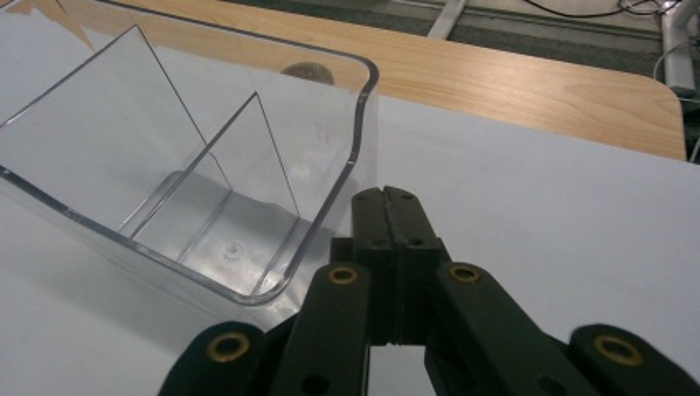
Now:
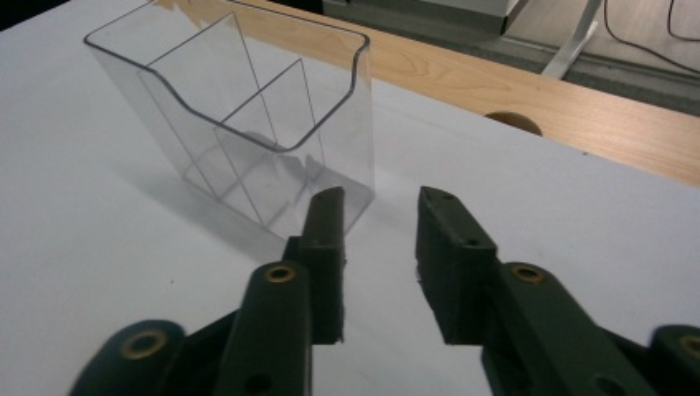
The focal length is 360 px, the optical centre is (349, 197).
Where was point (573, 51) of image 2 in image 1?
[458, 6]
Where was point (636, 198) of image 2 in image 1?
[393, 128]
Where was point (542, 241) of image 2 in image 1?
[298, 184]
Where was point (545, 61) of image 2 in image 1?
[433, 19]
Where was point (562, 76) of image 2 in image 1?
[449, 32]
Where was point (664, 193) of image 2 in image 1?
[418, 119]
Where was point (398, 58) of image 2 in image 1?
[206, 23]
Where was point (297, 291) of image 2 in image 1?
on the gripper
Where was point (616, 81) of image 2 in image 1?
[498, 30]
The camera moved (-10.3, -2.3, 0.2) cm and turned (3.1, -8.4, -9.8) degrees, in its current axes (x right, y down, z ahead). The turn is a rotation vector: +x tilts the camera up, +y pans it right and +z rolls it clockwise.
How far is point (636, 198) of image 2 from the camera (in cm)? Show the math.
Same point in image 1: (393, 128)
Lens distortion: small
Without the rotation = (393, 128) rotated by (-3.1, 8.4, 9.8) degrees = (457, 159)
Shift in x = 457 − 636 = -179 px
Pixels from centre = 457 − 349 = 108 px
Depth = (focal length × move right − pixels from centre × move ahead) / shift = (360 × (-10.3) − 108 × 0.2) / (-179) = (-3708 − 21.6) / (-179) = -3729.6 / (-179) = 20.8 cm
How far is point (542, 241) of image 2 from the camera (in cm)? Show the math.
Same point in image 1: (298, 184)
Lens distortion: small
Without the rotation = (298, 184) rotated by (-3.1, 8.4, 9.8) degrees = (352, 200)
Shift in x = 352 − 542 = -190 px
Pixels from centre = 352 − 349 = 3 px
Depth = (focal length × move right − pixels from centre × move ahead) / shift = (360 × (-10.3) − 3 × 0.2) / (-190) = (-3708 − 0.6) / (-190) = -3708.6 / (-190) = 19.5 cm
